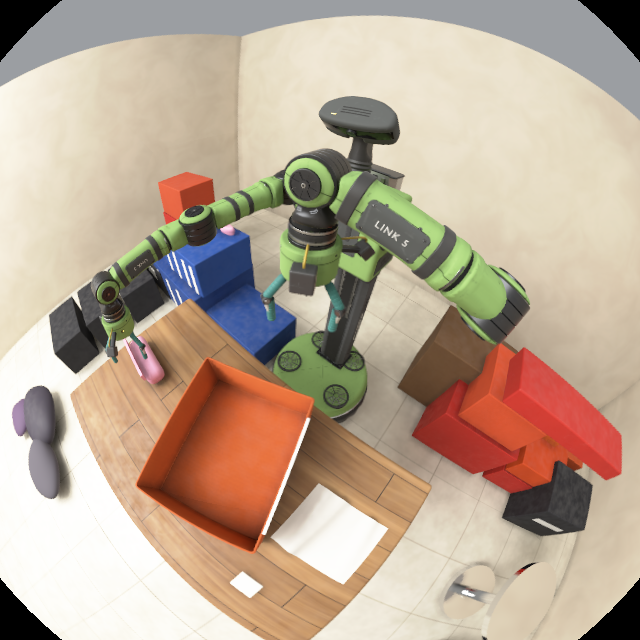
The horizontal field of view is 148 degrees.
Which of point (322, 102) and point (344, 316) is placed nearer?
point (344, 316)

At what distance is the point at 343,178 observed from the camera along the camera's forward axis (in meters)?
0.220

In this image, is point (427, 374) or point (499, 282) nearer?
point (499, 282)

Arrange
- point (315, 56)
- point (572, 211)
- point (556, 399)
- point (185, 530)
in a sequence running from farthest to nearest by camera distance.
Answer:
point (315, 56) > point (572, 211) > point (556, 399) > point (185, 530)

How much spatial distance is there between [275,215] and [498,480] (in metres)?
3.473

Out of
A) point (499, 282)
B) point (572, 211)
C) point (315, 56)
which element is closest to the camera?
point (499, 282)

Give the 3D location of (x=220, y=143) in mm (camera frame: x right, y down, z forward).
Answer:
(-1237, -2194, 2361)

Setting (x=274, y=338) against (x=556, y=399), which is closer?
(x=556, y=399)

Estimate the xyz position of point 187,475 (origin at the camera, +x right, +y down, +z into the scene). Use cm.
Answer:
(-32.1, 37.6, 45.7)

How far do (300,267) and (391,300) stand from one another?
6.409ft

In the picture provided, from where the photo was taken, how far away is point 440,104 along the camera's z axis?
1.165 m

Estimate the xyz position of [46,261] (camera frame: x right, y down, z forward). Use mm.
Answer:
(-2744, -587, 1328)

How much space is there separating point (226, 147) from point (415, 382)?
10.851 feet

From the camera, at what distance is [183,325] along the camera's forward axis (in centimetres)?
74.5

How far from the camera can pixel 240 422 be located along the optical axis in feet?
1.874

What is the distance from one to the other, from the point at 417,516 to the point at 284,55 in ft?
12.777

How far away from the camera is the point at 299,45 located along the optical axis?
1295 mm

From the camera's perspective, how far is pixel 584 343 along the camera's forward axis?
1308 millimetres

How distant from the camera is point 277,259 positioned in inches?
91.53

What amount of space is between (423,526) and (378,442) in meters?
0.617

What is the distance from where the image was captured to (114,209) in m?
1.789

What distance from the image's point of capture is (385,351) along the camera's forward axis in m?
1.764

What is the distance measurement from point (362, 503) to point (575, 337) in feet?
7.802
